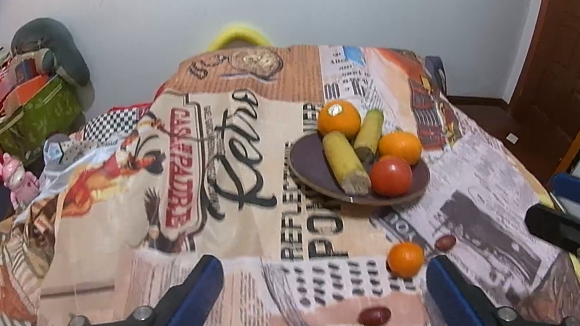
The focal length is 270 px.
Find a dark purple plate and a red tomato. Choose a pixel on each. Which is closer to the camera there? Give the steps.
Dark purple plate: pixel (309, 165), depth ≈ 35.2 cm
Red tomato: pixel (391, 173), depth ≈ 29.5 cm
Depths: 29.5 < 35.2
Closer: red tomato
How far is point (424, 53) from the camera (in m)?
1.462
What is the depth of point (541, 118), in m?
1.525
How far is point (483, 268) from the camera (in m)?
0.264
